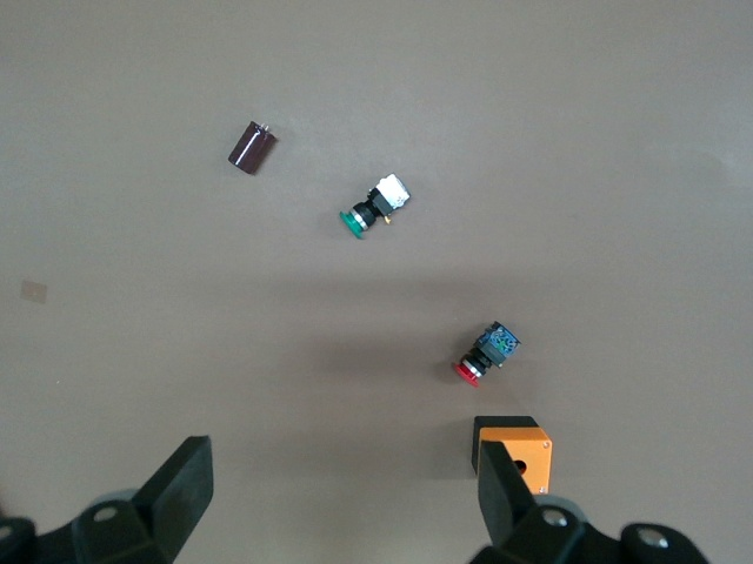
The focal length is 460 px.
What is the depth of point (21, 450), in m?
0.578
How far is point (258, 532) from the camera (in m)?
0.604
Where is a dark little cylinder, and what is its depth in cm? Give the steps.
Position in the image: (253, 147)
Edge pixels: (240, 168), (265, 127)
Size in the image = √((265 - 240)² + (168 - 127)²) = 48 px
Actual size ≈ 5.2 cm
Depth = focal length × actual size / size in the image = 460 × 5.2 / 48 = 49.8 cm
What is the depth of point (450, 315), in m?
0.556
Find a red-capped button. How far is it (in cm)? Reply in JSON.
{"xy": [485, 355], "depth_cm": 54.4}
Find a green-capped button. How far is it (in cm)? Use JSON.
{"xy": [374, 206], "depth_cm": 50.8}
